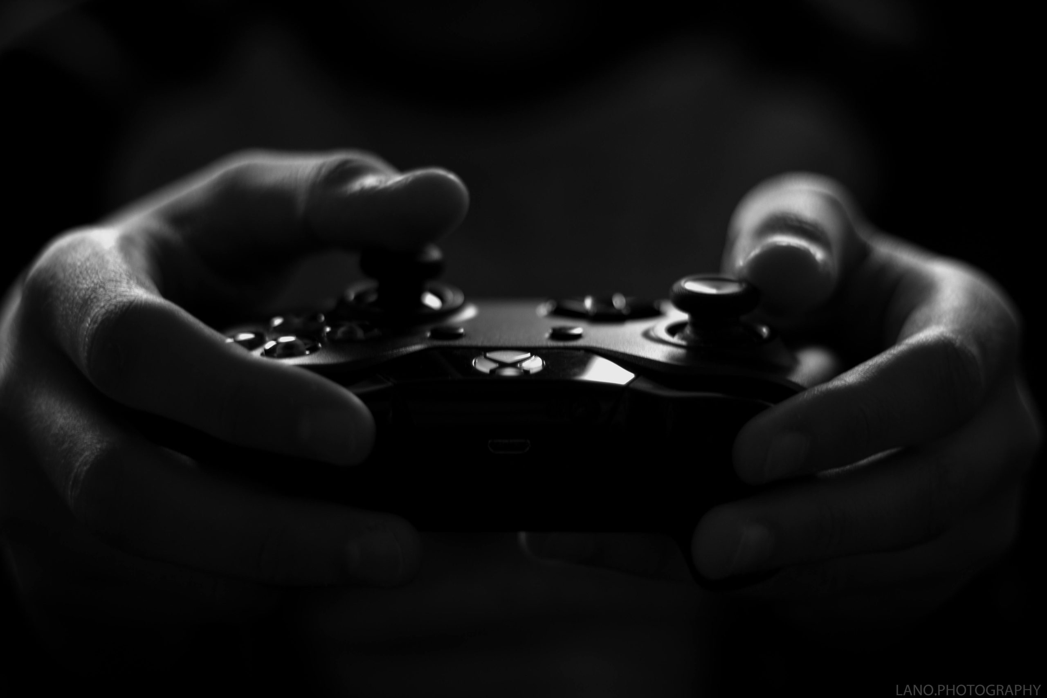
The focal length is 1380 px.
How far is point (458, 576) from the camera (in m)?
0.29
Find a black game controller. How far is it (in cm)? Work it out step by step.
Location: (530, 403)
Endpoints: (169, 429), (812, 382)
Size in the image = √((812 − 169)² + (429 − 382)²) = 645 px
True size ≈ 10.5 cm
Depth = focal length × true size / size in the image = 1380 × 10.5 / 645 = 22.5 cm
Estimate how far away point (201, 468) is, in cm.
22.7
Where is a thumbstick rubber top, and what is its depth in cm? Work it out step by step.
Location: (713, 297)
Endpoints: (669, 295), (759, 299)
Size in the image = √((759 − 669)² + (299 − 295)²) = 90 px
True size ≈ 1.6 cm
Depth = focal length × true size / size in the image = 1380 × 1.6 / 90 = 24.5 cm
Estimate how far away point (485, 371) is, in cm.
22.3
